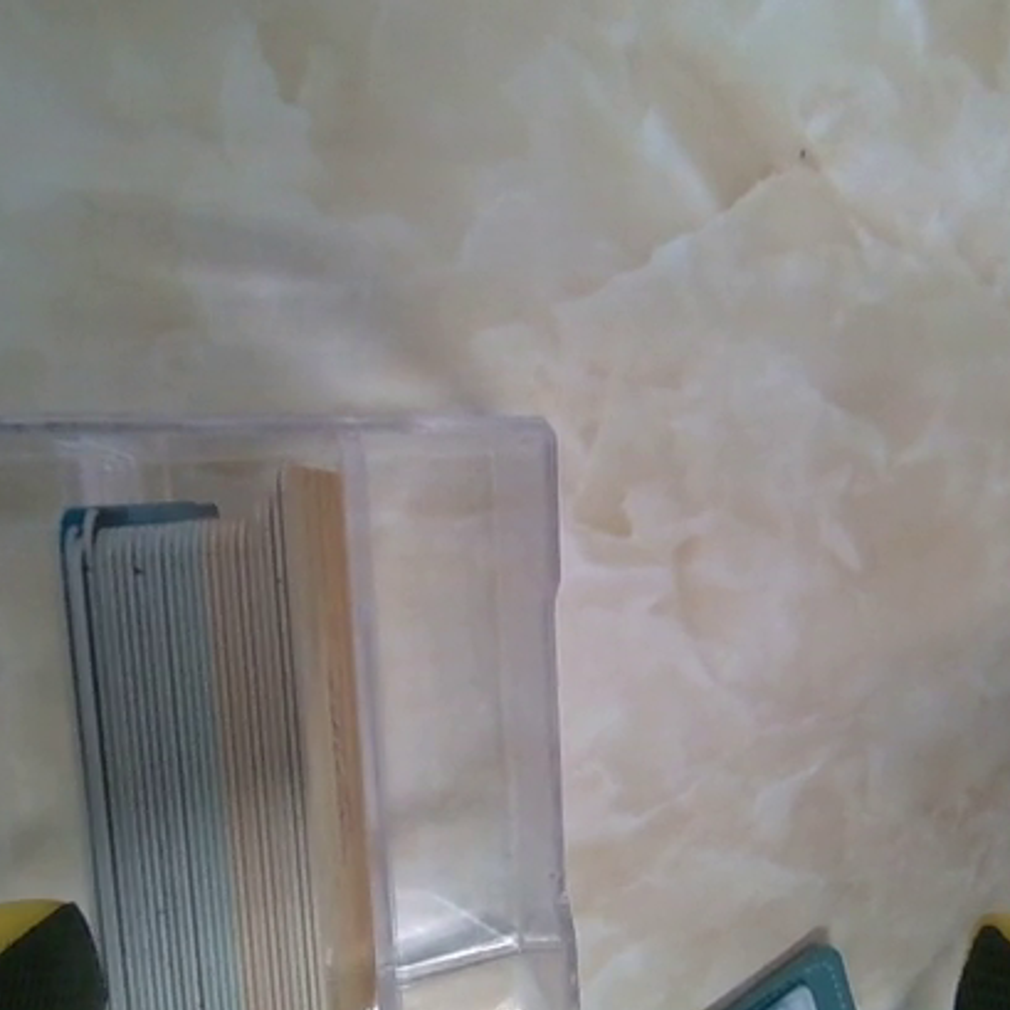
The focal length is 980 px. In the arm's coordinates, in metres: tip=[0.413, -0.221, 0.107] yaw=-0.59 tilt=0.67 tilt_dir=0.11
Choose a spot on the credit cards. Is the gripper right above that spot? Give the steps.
Credit cards: pixel (213, 840)
Going straight down, the gripper lands at: (261, 776)
Offset right in the image ~ -0.024 m
Offset up in the image ~ 0.009 m, after correcting for the viewing angle (in raw pixels, the point is below the landing spot)
Image right, in the arm's axes = (cos(yaw), sin(yaw)) = (cos(-0.59), sin(-0.59)) = (0.831, -0.556)
Image up, in the arm's axes = (-sin(yaw), cos(yaw)) = (0.556, 0.831)
Move = offset right * image right + offset up * image up = -0.024 * (0.831, -0.556) + 0.009 * (0.556, 0.831) = (-0.015, 0.021) m
Goal = tip + move = (0.413, -0.221) + (-0.015, 0.021) = (0.398, -0.200) m
Distance to move = sqrt((-0.015)**2 + 0.021**2) = 0.026 m
Lined up (within 0.02 m)? 0.026 >= 0.02, so no
